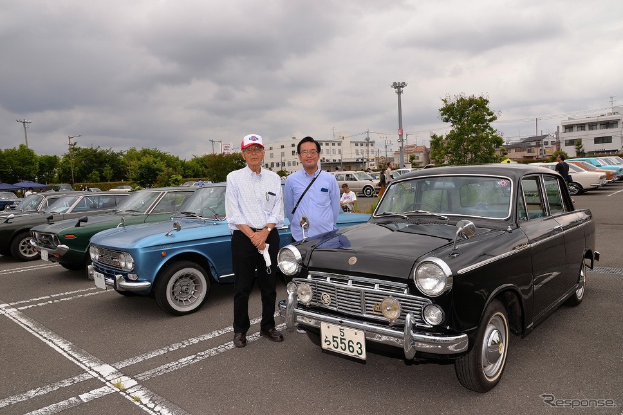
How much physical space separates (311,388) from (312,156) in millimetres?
2173

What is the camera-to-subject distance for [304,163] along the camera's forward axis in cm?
425

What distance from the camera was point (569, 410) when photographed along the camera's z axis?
2672 millimetres

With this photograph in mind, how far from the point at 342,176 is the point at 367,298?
26016 millimetres

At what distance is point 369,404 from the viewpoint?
285cm

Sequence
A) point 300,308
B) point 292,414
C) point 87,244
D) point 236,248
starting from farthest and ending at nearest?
point 87,244 > point 236,248 > point 300,308 > point 292,414

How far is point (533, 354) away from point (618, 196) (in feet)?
58.4

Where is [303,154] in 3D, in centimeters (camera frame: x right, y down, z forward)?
(-8, -54, 423)

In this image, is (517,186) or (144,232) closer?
(517,186)

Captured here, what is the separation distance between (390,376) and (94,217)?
6438 millimetres

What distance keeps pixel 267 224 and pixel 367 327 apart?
1487mm

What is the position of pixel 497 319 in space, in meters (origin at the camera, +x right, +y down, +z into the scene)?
(1.34, 0.80, 2.99)

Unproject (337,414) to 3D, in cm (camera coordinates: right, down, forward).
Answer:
(17, 136, 273)

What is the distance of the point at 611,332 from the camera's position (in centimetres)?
385

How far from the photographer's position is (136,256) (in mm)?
4676

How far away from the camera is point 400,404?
2.83 metres

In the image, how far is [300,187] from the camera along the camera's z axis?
14.0ft

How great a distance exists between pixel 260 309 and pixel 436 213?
8.18ft

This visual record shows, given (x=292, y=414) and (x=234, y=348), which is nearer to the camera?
(x=292, y=414)

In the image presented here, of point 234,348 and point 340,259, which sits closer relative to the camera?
point 340,259

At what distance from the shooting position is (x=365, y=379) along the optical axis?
3.22 meters

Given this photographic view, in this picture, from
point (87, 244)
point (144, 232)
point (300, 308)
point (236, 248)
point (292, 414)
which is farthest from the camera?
point (87, 244)

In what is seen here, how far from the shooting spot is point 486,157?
16984mm
